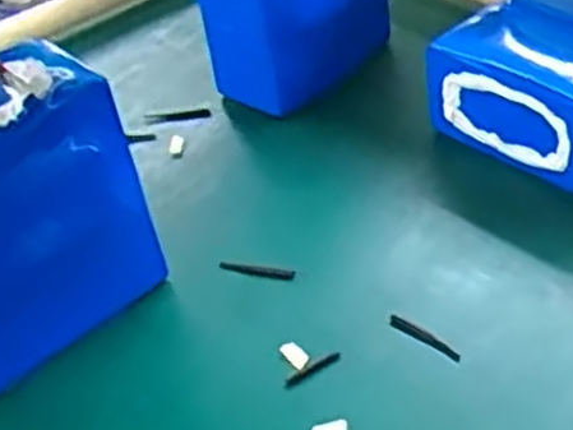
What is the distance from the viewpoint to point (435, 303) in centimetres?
55.0

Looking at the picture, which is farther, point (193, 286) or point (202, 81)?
point (202, 81)

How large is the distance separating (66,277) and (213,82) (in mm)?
252

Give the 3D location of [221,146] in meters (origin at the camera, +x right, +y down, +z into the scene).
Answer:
(-0.049, -0.053, 0.732)

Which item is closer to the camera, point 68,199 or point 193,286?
point 68,199

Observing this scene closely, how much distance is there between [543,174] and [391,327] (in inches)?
6.35

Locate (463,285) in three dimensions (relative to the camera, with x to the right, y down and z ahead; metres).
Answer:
(0.108, 0.043, 0.561)

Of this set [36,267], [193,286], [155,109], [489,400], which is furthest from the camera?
[155,109]

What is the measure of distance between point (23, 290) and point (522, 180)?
0.316 metres

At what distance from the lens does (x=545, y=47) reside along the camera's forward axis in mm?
603

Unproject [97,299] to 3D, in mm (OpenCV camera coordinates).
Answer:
(-109, 50, 576)

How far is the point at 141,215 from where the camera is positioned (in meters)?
0.561

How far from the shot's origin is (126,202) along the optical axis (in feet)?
1.798

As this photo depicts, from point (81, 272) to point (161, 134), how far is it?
199 mm

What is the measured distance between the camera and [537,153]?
0.599 m

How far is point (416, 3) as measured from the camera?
756mm

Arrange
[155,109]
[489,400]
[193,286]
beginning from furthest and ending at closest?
1. [155,109]
2. [193,286]
3. [489,400]

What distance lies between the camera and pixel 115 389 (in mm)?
540

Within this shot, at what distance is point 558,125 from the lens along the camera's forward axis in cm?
57.0

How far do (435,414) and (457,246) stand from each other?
0.136 meters

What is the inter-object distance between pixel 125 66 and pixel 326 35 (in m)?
0.189

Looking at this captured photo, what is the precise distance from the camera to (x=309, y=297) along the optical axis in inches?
22.95

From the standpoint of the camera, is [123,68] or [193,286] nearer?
[193,286]
